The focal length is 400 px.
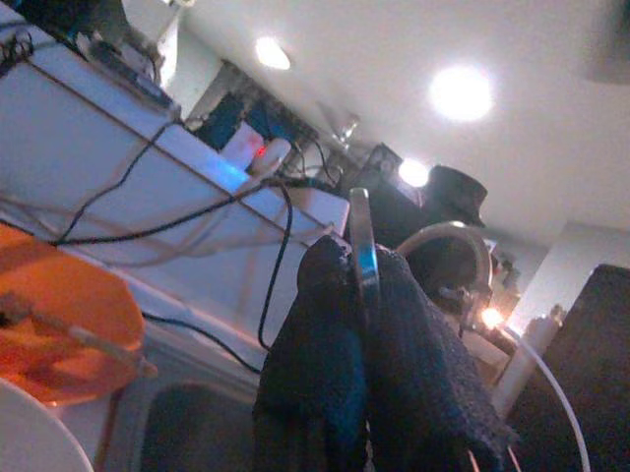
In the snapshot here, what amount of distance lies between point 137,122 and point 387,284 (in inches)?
18.17

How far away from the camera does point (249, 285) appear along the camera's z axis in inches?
21.85

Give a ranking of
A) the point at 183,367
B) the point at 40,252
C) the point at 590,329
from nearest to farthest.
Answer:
1. the point at 40,252
2. the point at 183,367
3. the point at 590,329

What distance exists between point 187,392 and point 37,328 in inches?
6.55

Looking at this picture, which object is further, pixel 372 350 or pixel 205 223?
pixel 205 223

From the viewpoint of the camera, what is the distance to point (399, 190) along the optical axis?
2.413 feet

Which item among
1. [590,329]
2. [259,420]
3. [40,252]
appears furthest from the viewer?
[590,329]

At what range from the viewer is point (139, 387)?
0.372 metres

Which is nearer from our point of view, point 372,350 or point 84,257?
point 372,350

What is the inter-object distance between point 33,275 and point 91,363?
4.19 inches

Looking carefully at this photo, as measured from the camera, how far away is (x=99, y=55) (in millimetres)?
402

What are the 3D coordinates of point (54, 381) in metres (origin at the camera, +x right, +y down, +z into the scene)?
(-0.198, 0.107, 0.295)

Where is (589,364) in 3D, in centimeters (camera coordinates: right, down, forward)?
(38.7, 18.1, 56.6)

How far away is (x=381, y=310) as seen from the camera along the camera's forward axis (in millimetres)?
70

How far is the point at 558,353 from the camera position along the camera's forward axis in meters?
0.604

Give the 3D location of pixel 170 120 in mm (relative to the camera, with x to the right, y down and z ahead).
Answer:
(-175, -139, 465)

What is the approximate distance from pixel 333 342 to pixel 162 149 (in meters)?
0.464

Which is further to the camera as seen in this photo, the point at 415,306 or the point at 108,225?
the point at 108,225

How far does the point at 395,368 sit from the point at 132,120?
1.564ft

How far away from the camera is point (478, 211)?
0.842m

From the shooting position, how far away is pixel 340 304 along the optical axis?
0.070 meters

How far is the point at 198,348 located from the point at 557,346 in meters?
0.535

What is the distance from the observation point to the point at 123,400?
341mm
